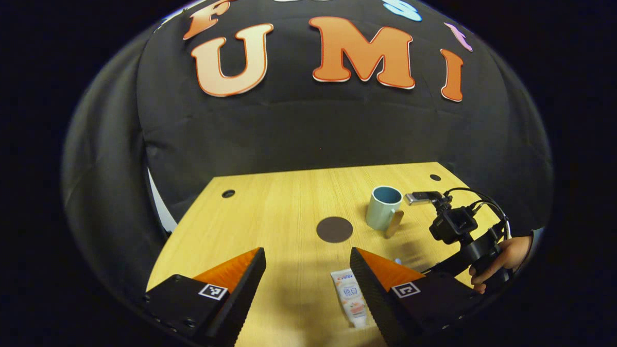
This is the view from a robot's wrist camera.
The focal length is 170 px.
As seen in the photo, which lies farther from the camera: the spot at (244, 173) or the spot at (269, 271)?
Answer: the spot at (244, 173)
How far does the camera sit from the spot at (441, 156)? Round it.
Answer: ~24 in
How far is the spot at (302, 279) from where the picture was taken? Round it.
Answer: ~11 in
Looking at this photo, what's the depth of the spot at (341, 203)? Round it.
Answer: ~19 in
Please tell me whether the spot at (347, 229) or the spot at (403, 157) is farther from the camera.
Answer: the spot at (403, 157)
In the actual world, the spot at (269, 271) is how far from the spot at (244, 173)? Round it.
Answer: ~19 in
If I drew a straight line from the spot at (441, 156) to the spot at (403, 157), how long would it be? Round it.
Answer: ~10 in
